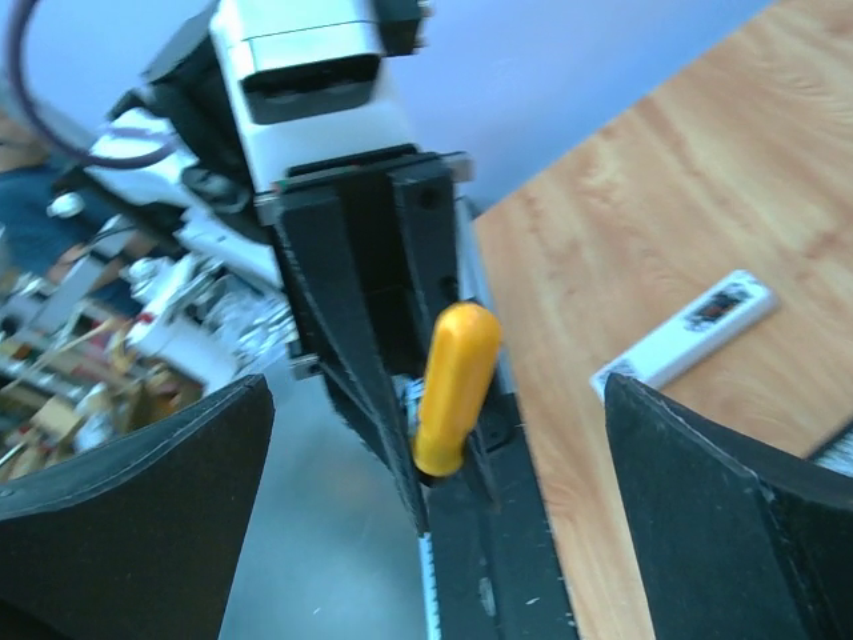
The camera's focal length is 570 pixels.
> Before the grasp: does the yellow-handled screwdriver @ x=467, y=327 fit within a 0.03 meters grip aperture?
Yes.
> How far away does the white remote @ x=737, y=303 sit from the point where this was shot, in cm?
43.4
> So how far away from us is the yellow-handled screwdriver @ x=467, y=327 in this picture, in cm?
14.8
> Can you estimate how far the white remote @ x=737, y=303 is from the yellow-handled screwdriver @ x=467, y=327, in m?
0.362
